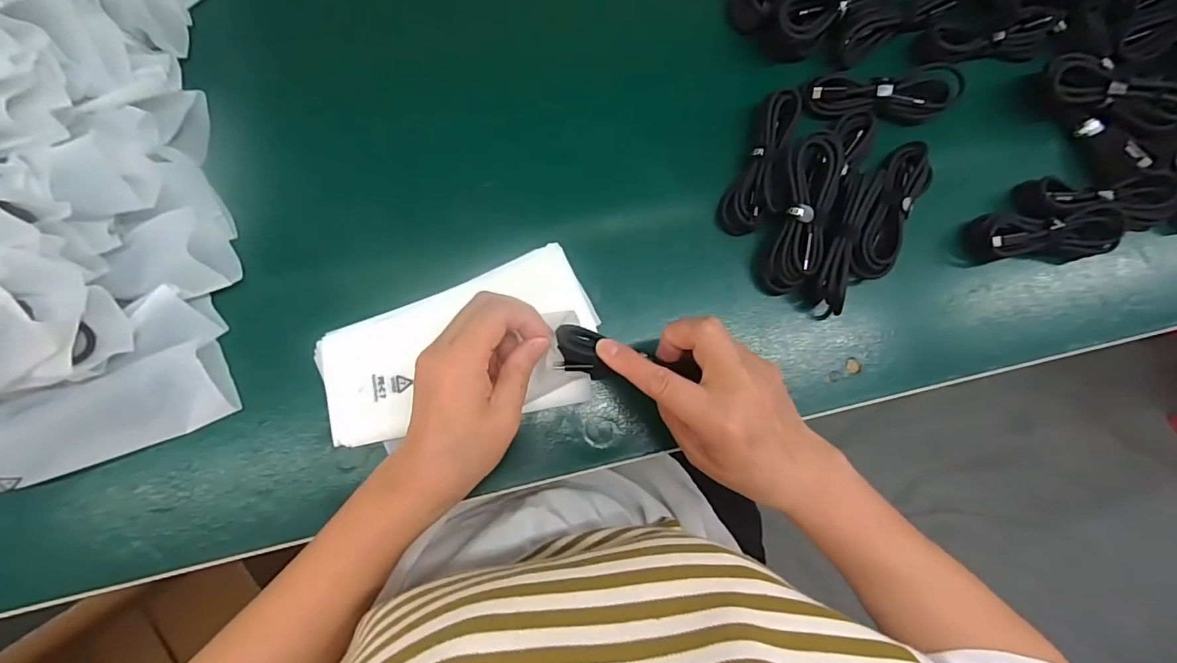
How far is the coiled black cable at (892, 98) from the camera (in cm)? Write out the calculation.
Opposite edges: (803, 106), (963, 91)
True size ≈ 12.5 cm
Apparent size = √((963 - 803)² + (106 - 91)²) = 161 px
Focal length ≈ 510 px
Depth = focal length × true size / apparent size = 510 × 12.5 / 161 = 39.6 cm
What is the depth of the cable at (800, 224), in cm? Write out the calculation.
Opposite edges: (823, 131), (781, 294)
True size ≈ 12.2 cm
Apparent size = √((823 - 781)² + (294 - 131)²) = 168 px
Depth = focal length × true size / apparent size = 510 × 12.2 / 168 = 37.0 cm
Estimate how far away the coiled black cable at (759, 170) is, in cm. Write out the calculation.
Opposite edges: (792, 88), (734, 235)
True size ≈ 11.8 cm
Apparent size = √((792 - 734)² + (235 - 88)²) = 158 px
Depth = focal length × true size / apparent size = 510 × 11.8 / 158 = 38.1 cm
